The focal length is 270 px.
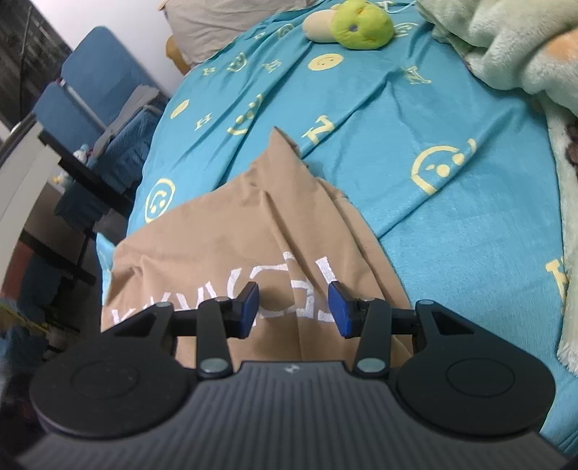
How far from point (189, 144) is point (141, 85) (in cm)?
94.9

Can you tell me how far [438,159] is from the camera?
0.671 ft

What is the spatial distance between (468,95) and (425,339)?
319 mm

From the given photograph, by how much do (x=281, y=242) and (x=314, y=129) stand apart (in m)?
0.159

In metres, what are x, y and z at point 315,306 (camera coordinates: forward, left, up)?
(0.144, -0.012, -0.046)

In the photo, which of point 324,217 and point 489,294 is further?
point 324,217

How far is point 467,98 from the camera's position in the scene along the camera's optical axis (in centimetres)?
24.9

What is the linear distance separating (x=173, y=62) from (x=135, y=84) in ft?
0.925

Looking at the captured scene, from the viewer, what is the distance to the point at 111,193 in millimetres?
783

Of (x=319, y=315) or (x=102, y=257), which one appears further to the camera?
(x=102, y=257)

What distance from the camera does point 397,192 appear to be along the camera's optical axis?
8.10 inches

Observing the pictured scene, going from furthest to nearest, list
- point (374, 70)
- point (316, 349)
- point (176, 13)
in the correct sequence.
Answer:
point (176, 13), point (374, 70), point (316, 349)

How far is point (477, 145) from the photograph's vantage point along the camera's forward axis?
18.5cm

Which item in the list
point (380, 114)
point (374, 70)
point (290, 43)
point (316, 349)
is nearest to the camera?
point (316, 349)

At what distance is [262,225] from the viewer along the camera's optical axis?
21.4 cm

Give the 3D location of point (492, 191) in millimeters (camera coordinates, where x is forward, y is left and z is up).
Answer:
(176, -163, 27)

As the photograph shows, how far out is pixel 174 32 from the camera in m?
0.799

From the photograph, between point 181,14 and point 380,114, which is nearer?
point 380,114

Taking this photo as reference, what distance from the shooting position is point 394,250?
0.185 metres

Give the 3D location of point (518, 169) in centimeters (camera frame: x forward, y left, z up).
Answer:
(17.7, -20.4, 5.0)

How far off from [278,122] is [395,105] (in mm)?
160

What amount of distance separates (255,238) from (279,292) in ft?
0.208

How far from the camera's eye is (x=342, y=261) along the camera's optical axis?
169 mm
